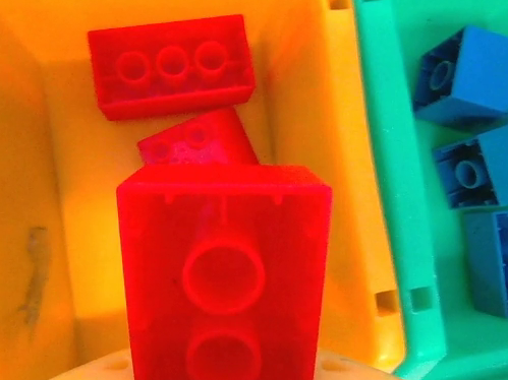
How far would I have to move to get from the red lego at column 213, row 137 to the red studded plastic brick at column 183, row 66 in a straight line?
31 mm
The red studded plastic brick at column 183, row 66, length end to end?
62 mm
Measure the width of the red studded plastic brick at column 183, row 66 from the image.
35 mm
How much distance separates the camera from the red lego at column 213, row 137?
164 mm
